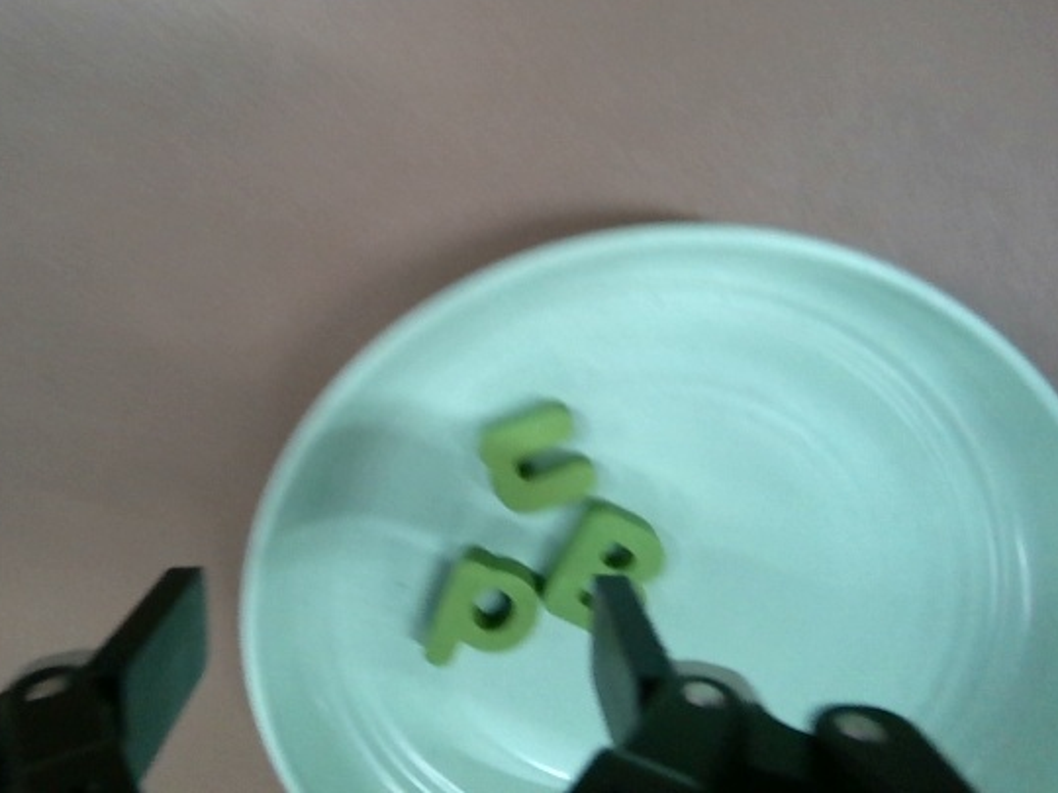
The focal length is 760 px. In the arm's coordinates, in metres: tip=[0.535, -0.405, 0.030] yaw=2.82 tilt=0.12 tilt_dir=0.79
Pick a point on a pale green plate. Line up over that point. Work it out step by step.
Pale green plate: pixel (833, 439)
Spot straight below the gripper: (412, 554)
Gap right in the picture: about 0.102 m
Gap up in the picture: about 0.031 m
Picture right, in the arm's axes = (cos(yaw), sin(yaw)) = (cos(2.82), sin(2.82)) = (-0.949, 0.316)
Picture up, in the arm's axes = (-sin(yaw), cos(yaw)) = (-0.316, -0.949)
Move = gap right * picture right + gap up * picture up = 0.102 * (-0.949, 0.316) + 0.031 * (-0.316, -0.949) = (-0.107, 0.003) m
New position = tip + move = (0.535, -0.405) + (-0.107, 0.003) = (0.428, -0.402) m
Distance to move = sqrt((-0.107)^2 + 0.003^2) = 0.107 m
Lined up already (within 0.02 m)? 0.107 >= 0.02, so no
